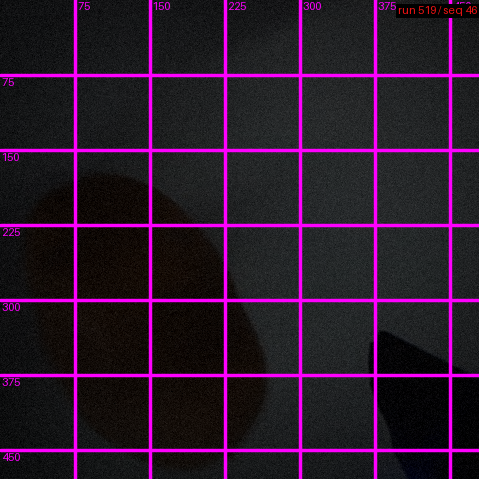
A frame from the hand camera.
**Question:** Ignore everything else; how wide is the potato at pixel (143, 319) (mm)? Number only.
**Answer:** 56

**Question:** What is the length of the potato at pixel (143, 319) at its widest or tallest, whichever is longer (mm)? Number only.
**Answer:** 87

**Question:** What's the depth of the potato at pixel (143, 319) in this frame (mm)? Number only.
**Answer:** 165

